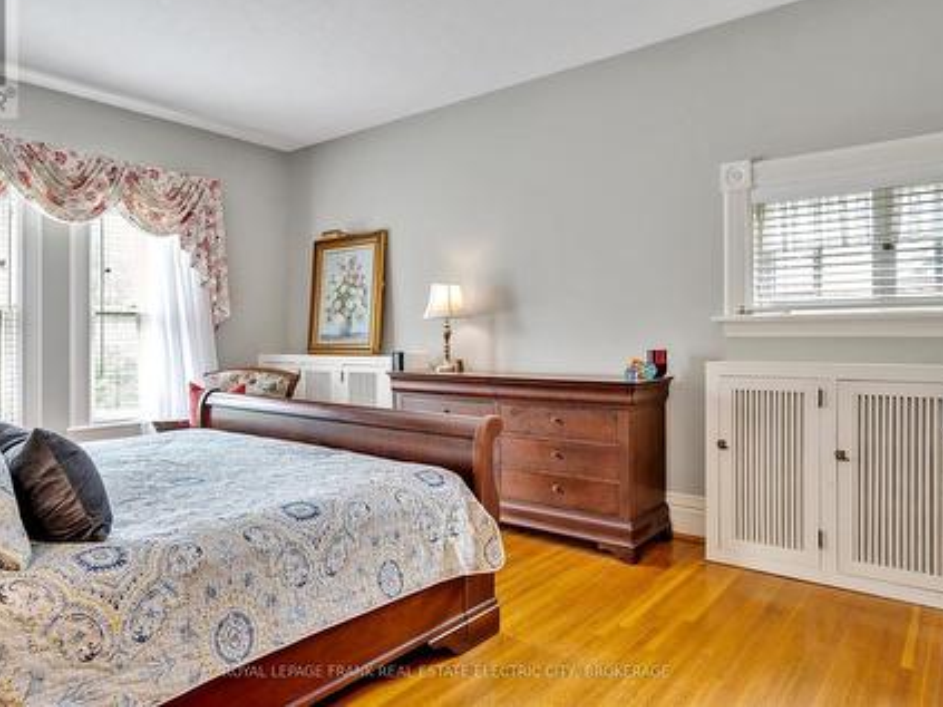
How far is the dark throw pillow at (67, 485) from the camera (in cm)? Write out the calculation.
Opposite edges: (55, 432), (55, 543)
True size: about 26.9 cm
Size in the image = 543 - 432 = 111 px
Focal length: about 640 px
Distance from the camera = focal length * true size / size in the image = 640 * 26.9 / 111 = 155.1 cm
